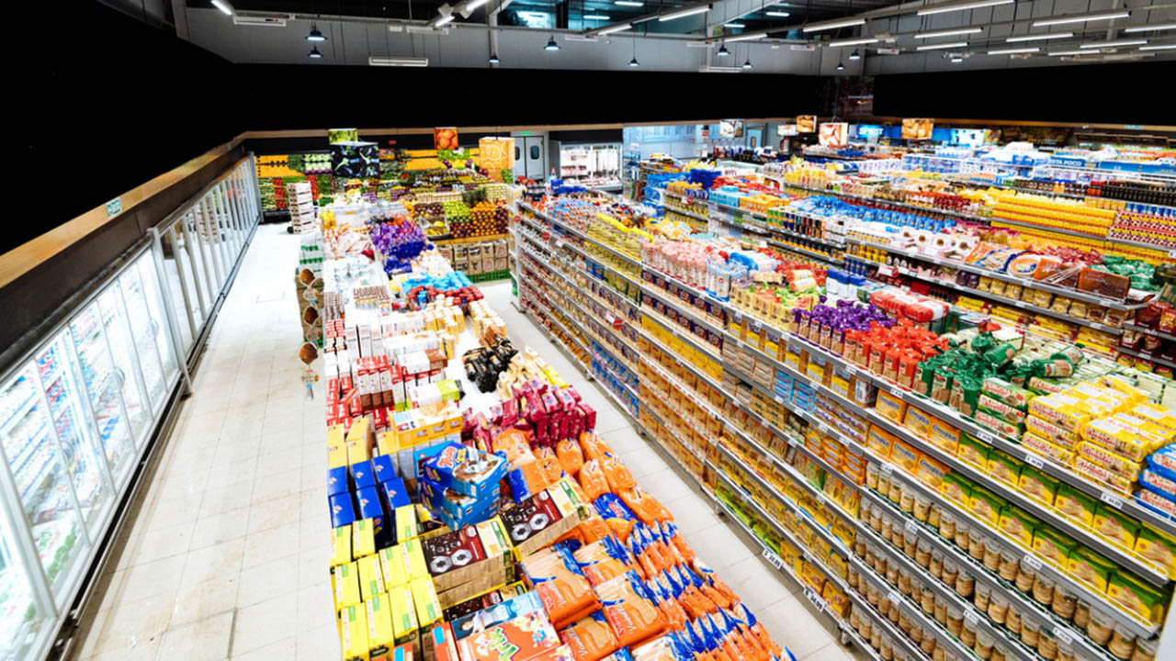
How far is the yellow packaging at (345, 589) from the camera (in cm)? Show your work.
Endpoints: (343, 564), (348, 606)
Real size ~ 19.2 cm
Size in pixels = sqrt((348 - 343)**2 + (606 - 564)**2) = 42 px
Focal length ~ 590 px
Depth = focal length * real size / size in pixels = 590 * 19.2 / 42 = 269.7 cm
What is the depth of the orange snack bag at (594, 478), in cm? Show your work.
Endpoints: (585, 463), (600, 495)
Real size ~ 25.7 cm
Size in pixels = sqrt((600 - 585)**2 + (495 - 463)**2) = 35 px
Depth = focal length * real size / size in pixels = 590 * 25.7 / 35 = 433.2 cm
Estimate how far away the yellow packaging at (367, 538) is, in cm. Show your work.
Endpoints: (365, 518), (365, 556)
Real size ~ 18.5 cm
Size in pixels = 556 - 518 = 38 px
Depth = focal length * real size / size in pixels = 590 * 18.5 / 38 = 287.2 cm
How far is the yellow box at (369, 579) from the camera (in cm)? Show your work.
Endpoints: (366, 555), (373, 595)
Real size ~ 18.5 cm
Size in pixels = sqrt((373 - 366)**2 + (595 - 555)**2) = 41 px
Depth = focal length * real size / size in pixels = 590 * 18.5 / 41 = 266.2 cm
